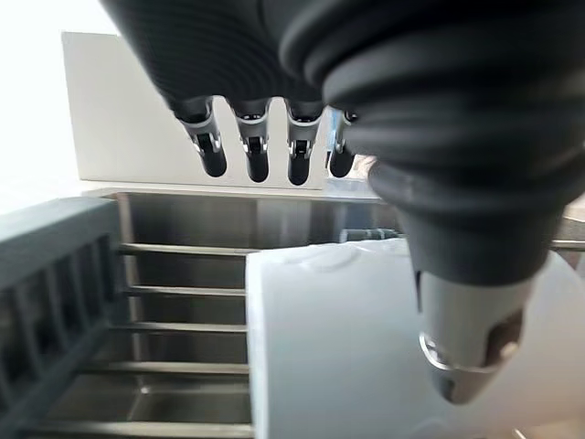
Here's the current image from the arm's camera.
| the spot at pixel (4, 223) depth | 12 cm |
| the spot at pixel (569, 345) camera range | 9 cm |
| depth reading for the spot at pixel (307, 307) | 9 cm |
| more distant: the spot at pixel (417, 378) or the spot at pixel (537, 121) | the spot at pixel (417, 378) |
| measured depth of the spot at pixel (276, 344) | 8 cm |
